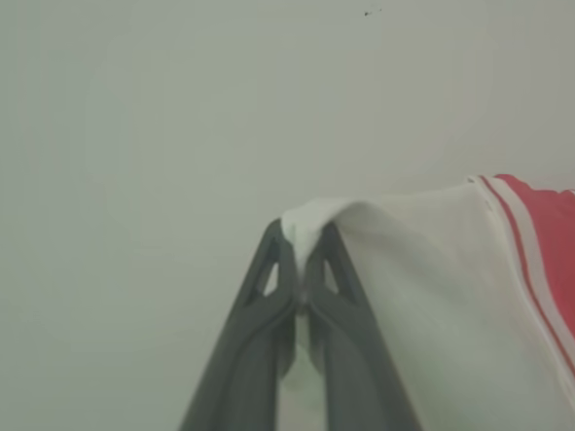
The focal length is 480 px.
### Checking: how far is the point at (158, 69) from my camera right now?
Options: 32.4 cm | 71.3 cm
32.4 cm

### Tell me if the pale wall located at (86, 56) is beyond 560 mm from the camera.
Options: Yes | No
No

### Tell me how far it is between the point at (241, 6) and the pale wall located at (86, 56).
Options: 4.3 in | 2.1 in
4.3 in

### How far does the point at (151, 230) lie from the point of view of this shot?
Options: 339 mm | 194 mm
339 mm

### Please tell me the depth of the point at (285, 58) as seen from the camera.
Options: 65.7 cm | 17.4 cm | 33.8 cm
33.8 cm

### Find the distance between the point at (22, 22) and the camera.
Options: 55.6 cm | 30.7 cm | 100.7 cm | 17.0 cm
30.7 cm

